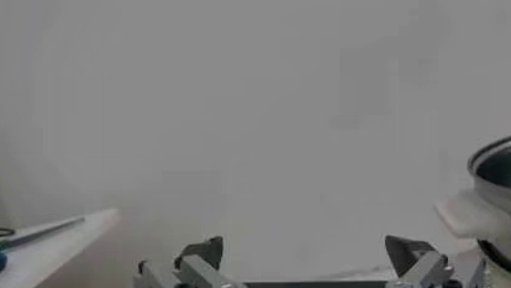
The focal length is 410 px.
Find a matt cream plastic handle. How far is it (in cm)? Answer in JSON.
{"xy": [475, 220], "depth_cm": 33.4}
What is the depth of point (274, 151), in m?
0.69
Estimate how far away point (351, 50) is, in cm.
65.2
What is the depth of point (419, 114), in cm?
65.7
